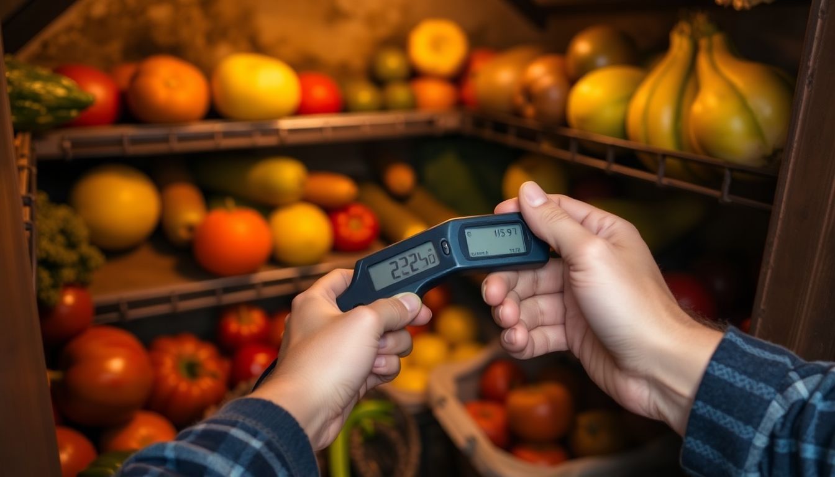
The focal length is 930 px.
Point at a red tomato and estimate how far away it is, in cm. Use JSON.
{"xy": [102, 377], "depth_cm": 91.3}
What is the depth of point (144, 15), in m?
1.153
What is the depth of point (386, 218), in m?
1.252
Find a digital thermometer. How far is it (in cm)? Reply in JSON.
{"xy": [445, 257], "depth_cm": 67.5}
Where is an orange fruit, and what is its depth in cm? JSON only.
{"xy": [168, 91], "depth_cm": 103.1}
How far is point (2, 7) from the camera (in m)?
1.050
